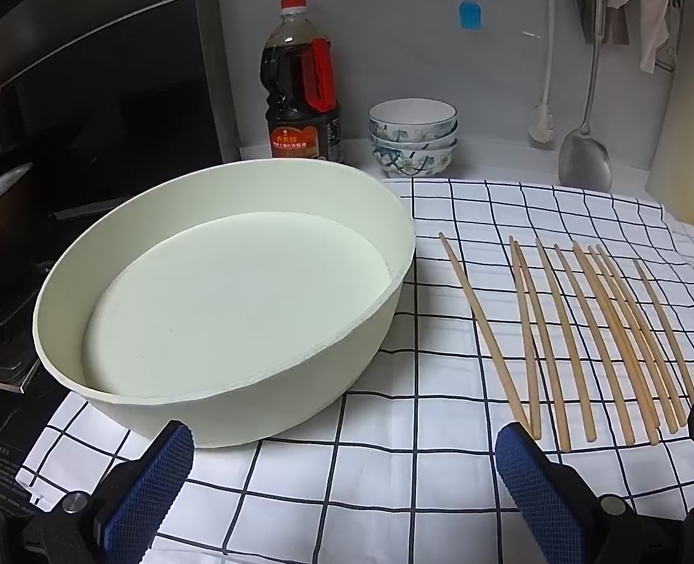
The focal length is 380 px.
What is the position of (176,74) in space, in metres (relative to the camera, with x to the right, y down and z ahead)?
(-0.227, -0.286, 0.413)

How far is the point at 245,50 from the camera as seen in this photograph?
1.543 ft

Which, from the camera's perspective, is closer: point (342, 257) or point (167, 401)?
point (167, 401)

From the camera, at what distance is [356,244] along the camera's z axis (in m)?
0.332

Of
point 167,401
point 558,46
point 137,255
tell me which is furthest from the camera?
point 558,46

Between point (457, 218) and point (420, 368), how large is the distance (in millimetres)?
221

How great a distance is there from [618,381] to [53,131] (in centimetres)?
80.7

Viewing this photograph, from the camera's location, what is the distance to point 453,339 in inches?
10.62

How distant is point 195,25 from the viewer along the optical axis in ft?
1.221

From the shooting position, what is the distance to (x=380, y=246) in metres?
0.316

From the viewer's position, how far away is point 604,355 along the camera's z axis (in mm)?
243

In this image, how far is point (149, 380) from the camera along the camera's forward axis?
8.71 inches

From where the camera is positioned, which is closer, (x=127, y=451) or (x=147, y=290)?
(x=127, y=451)

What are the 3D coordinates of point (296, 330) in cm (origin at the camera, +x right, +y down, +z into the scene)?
(-3.5, 3.3, 25.2)

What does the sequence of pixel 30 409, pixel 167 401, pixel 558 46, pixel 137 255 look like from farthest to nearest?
1. pixel 558 46
2. pixel 137 255
3. pixel 30 409
4. pixel 167 401

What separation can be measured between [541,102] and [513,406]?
1.592 feet

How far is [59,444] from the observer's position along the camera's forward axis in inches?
7.04

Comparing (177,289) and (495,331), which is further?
(177,289)

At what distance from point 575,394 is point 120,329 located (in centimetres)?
34.9

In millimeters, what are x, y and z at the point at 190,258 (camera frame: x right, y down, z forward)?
(-147, -25, 331)

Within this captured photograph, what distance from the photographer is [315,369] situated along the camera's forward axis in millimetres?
170

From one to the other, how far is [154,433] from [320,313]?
0.458ft

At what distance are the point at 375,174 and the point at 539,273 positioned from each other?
0.281 metres
